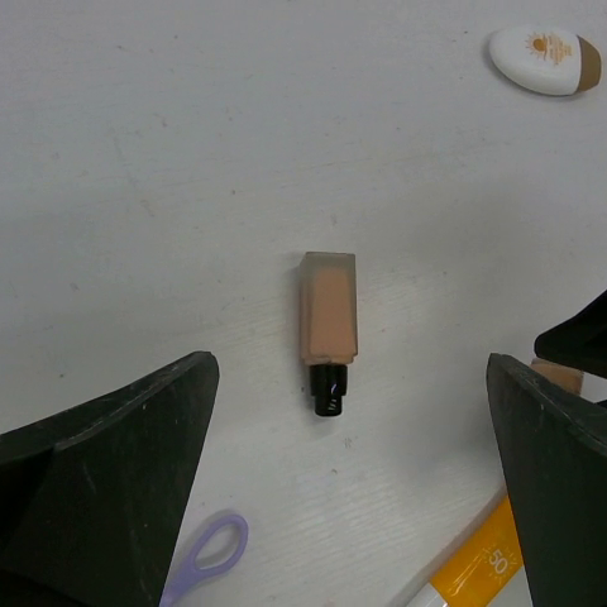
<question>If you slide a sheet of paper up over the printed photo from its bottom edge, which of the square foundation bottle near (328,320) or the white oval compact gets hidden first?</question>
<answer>the square foundation bottle</answer>
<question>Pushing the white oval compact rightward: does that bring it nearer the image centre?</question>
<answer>no</answer>
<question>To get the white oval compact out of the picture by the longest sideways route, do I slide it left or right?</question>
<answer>left</answer>
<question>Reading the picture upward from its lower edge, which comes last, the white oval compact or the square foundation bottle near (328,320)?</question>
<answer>the white oval compact</answer>
